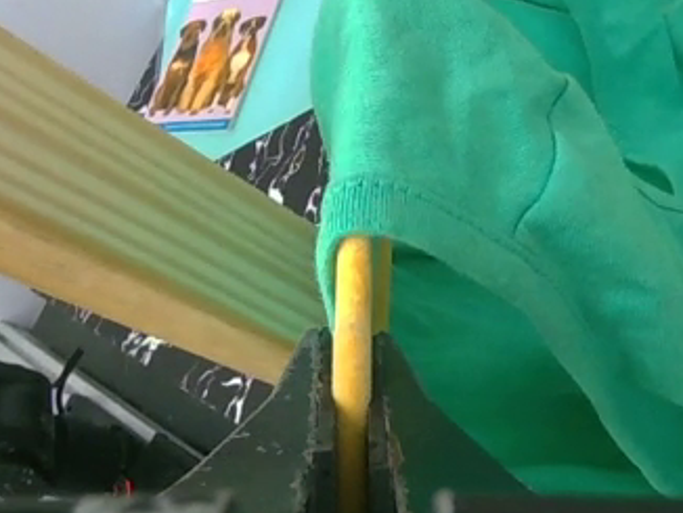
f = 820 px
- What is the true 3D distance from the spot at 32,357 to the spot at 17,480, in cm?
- approximately 27.8 centimetres
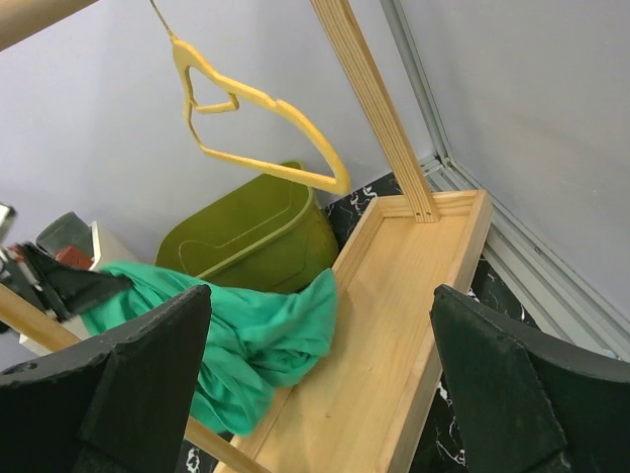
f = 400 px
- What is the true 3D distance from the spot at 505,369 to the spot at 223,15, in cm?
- approximately 84.0 centimetres
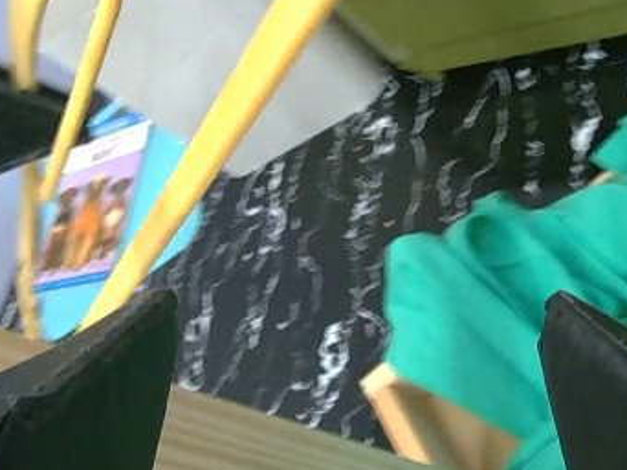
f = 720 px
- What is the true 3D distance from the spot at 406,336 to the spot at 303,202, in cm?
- approximately 23.4 centimetres
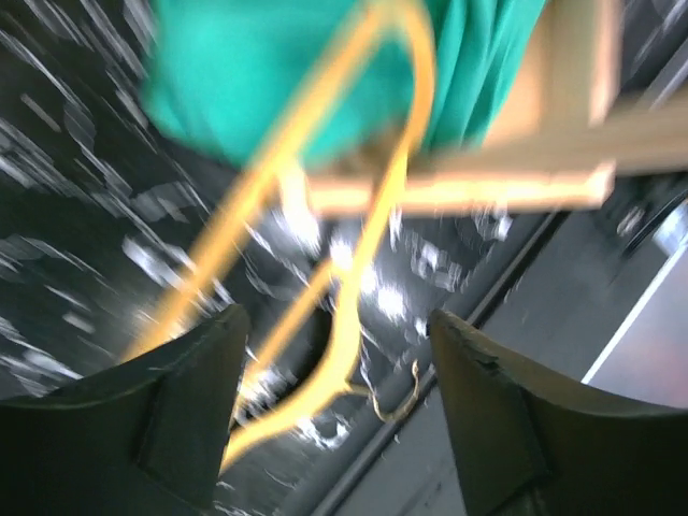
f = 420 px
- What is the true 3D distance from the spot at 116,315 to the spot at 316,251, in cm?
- approximately 13.6 centimetres
